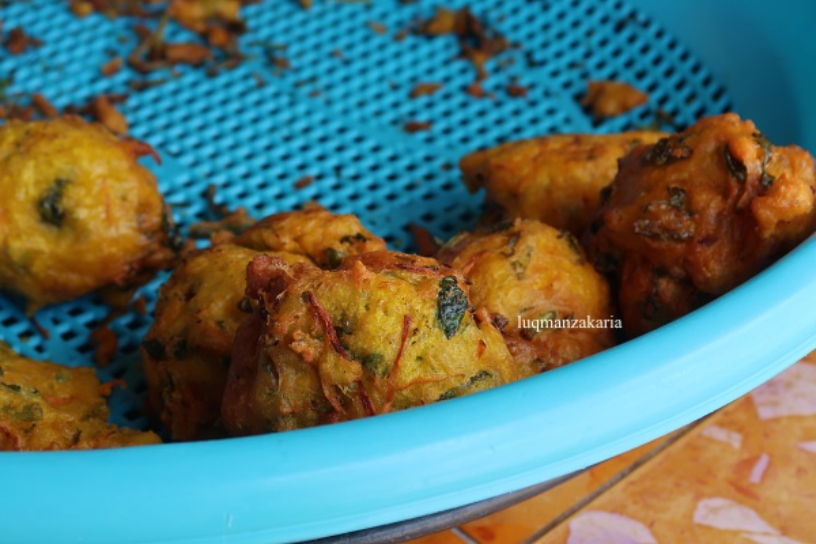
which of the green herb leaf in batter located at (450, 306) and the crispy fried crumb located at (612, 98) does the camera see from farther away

the crispy fried crumb

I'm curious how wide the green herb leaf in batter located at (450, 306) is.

0.6 centimetres

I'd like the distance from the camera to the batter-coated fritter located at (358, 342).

29.8 centimetres

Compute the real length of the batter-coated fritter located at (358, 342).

5.0 centimetres

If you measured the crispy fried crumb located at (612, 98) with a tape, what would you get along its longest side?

2.0 centimetres

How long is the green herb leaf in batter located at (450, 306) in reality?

1.2 centimetres

